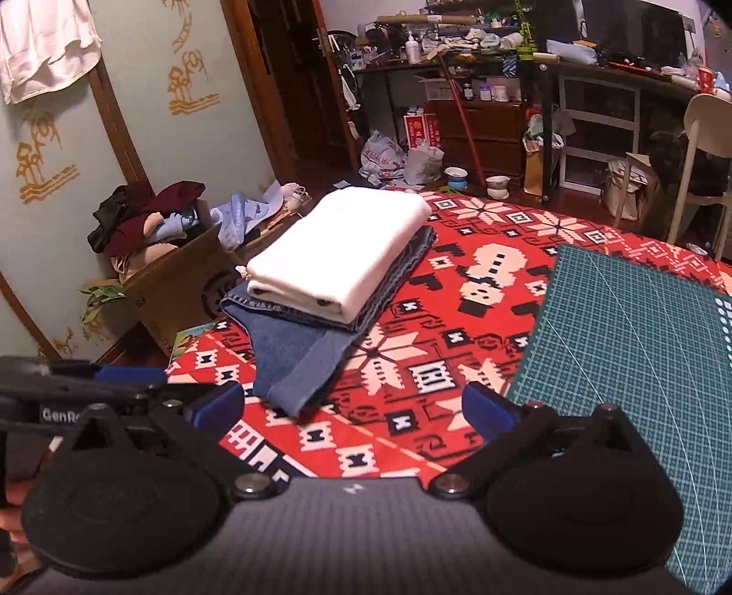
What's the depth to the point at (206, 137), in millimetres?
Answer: The depth is 1318 millimetres.
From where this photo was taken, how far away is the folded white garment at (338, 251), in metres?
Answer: I'd say 0.350 metres.
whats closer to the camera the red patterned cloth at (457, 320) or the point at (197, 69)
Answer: The red patterned cloth at (457, 320) sits closer.
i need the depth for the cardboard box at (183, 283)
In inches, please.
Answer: It's about 42.6 inches away.
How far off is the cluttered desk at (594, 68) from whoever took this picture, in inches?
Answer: 33.6 inches from the camera.
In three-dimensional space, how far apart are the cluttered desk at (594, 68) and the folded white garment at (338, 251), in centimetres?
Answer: Looks like 141.9 centimetres.
